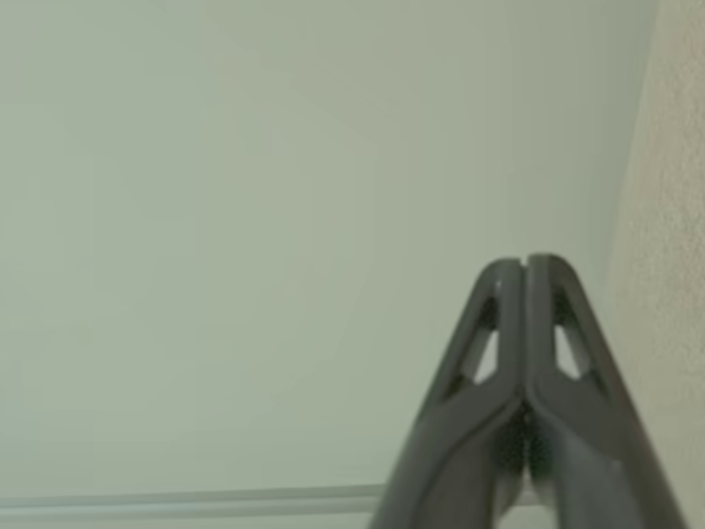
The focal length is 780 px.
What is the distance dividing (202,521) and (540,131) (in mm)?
783

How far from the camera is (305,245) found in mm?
981

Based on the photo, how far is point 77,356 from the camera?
1108 millimetres

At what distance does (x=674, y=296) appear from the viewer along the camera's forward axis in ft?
1.230

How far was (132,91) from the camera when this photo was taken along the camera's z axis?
866mm

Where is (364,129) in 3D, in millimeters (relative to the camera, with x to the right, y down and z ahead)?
(17, -147, 873)

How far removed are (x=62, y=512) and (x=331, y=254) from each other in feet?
1.970

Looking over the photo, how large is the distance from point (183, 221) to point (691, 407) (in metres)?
0.720

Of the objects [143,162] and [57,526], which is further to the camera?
[57,526]

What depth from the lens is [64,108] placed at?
0.884 metres

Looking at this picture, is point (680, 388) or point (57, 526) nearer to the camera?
point (680, 388)

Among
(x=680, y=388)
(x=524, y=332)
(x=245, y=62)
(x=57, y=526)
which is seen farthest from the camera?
(x=57, y=526)

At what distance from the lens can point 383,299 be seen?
1.029 meters

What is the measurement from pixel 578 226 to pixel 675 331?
58.4cm

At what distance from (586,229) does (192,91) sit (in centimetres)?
48.1

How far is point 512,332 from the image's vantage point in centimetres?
8.9

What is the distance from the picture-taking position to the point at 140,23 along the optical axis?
2.680 ft

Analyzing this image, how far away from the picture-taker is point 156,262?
1.007 m

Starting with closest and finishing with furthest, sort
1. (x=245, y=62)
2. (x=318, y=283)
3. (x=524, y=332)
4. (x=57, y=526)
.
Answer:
(x=524, y=332)
(x=245, y=62)
(x=318, y=283)
(x=57, y=526)

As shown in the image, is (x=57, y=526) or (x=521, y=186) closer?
(x=521, y=186)

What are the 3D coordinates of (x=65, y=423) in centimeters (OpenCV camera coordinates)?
(-38.7, 22.0, 119.2)

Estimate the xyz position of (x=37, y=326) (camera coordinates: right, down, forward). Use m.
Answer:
(-0.385, 0.077, 1.077)

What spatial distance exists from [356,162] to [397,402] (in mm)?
405
